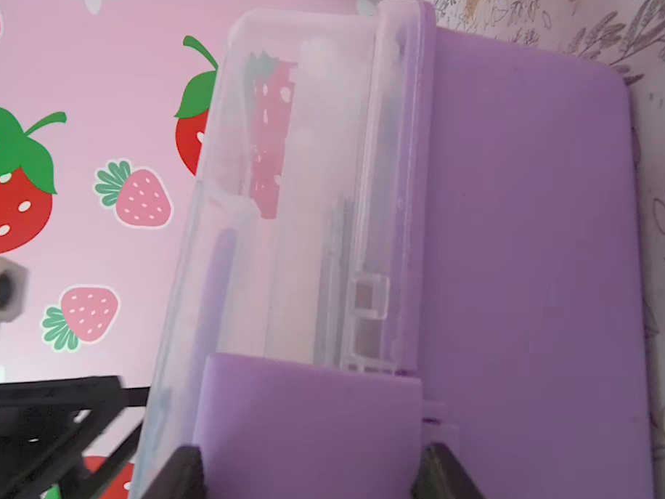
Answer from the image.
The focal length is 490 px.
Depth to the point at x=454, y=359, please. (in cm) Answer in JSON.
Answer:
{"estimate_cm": 13}
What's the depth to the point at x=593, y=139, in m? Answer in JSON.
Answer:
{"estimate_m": 0.14}
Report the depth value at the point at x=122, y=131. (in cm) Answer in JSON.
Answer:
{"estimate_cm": 56}
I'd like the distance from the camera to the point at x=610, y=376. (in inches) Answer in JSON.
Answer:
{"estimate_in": 5}
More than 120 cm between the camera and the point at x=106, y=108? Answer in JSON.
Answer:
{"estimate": false}
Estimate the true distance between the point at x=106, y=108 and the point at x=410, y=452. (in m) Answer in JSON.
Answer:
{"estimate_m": 0.57}
